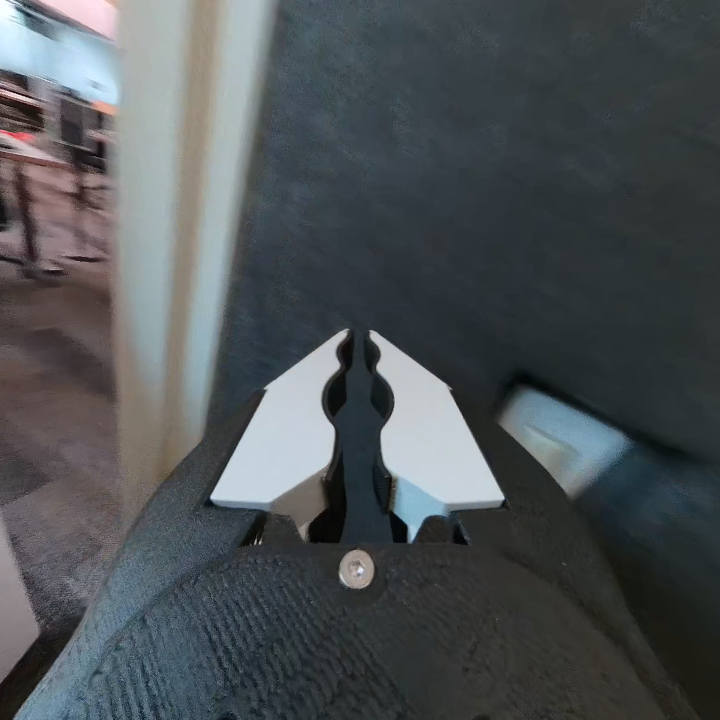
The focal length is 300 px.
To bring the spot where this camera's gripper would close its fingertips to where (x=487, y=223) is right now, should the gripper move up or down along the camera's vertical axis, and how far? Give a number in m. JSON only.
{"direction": "up", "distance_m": 0.049}

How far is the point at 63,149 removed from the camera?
238.5cm

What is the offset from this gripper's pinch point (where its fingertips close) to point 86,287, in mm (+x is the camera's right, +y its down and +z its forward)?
(-1984, -514, 2041)

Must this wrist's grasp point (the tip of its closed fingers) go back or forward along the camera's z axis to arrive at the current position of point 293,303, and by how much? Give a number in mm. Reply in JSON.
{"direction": "forward", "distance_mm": 43}

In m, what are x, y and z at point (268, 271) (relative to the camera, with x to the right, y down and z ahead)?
(-0.059, -0.057, 0.196)

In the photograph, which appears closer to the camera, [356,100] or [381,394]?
[381,394]

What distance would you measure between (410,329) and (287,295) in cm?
8.3

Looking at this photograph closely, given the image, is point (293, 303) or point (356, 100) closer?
point (356, 100)

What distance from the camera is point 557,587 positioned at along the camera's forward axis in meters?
0.051

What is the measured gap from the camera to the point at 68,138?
221.1 centimetres

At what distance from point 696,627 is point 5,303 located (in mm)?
2809

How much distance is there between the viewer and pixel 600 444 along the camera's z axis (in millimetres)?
181

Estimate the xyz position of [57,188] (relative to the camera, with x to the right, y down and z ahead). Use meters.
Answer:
(-3.837, -2.181, 3.832)

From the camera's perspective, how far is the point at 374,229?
16.1 cm

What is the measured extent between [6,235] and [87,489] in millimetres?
2750

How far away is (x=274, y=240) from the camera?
0.186m

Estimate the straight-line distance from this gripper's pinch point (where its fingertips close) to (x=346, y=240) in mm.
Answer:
56

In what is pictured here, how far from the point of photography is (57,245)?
261.8 centimetres

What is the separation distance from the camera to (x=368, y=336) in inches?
5.21

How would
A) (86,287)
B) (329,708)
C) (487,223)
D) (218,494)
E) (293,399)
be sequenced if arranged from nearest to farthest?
(329,708) → (218,494) → (293,399) → (487,223) → (86,287)

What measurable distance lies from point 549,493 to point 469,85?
0.508ft

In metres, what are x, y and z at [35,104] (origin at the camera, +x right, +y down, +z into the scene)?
(-4.539, -3.573, 4.230)

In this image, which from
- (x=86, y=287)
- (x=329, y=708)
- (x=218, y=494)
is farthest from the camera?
(x=86, y=287)

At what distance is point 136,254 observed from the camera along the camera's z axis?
0.228m

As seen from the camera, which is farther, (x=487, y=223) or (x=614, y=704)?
(x=487, y=223)

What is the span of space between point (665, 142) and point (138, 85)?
27.0cm

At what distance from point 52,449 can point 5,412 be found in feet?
0.971
